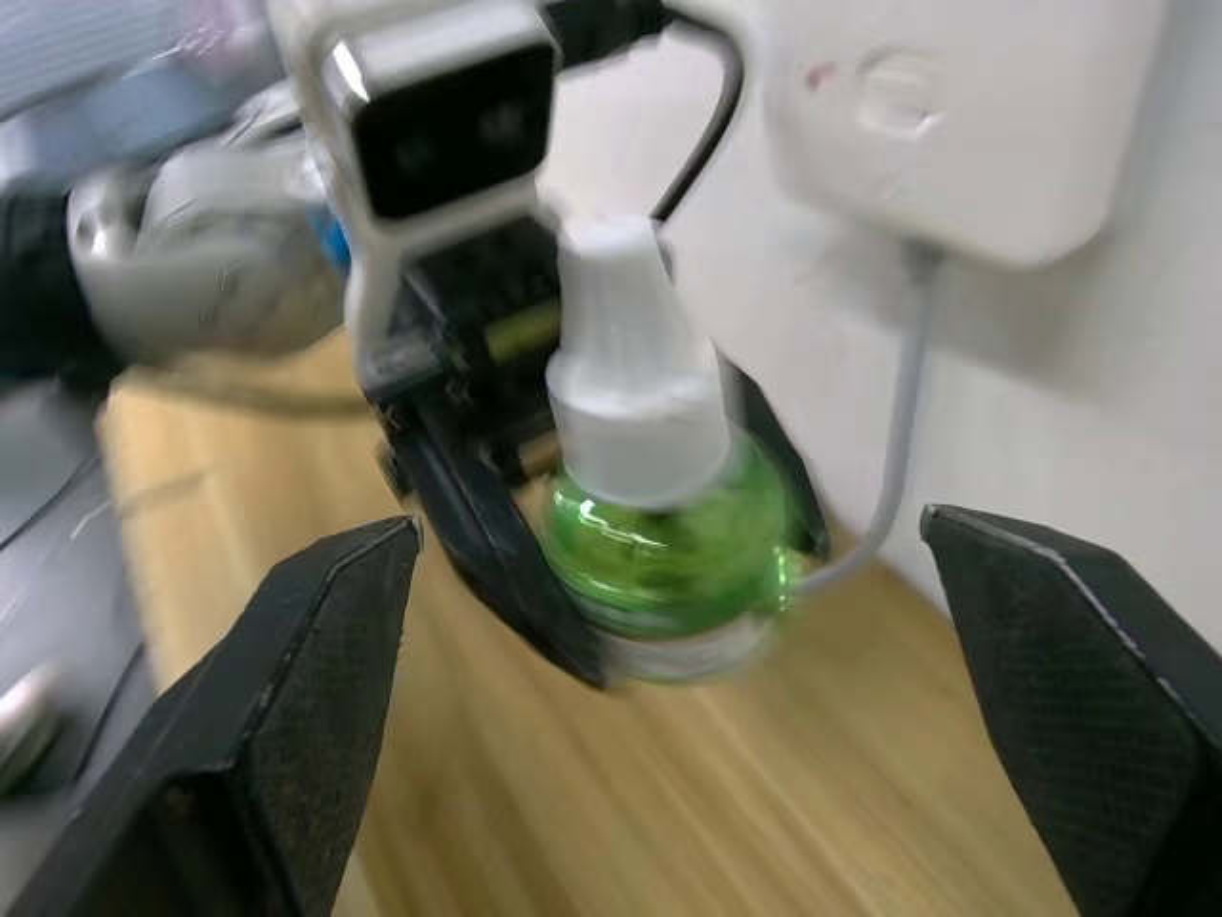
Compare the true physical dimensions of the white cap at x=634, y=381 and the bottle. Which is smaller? The white cap
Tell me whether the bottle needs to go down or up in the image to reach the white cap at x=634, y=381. Up
